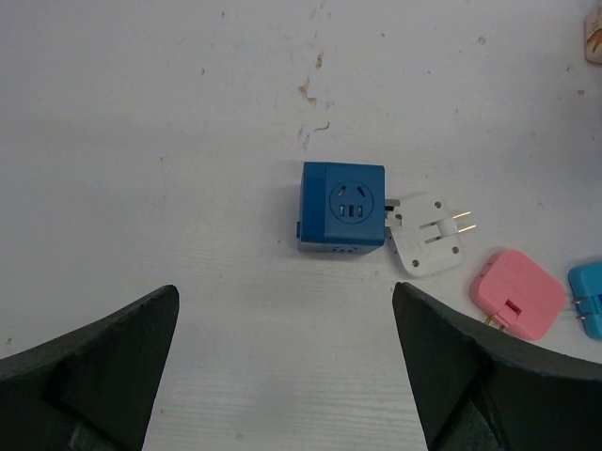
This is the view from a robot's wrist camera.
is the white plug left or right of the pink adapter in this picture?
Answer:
Left.
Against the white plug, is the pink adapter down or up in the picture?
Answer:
Down.
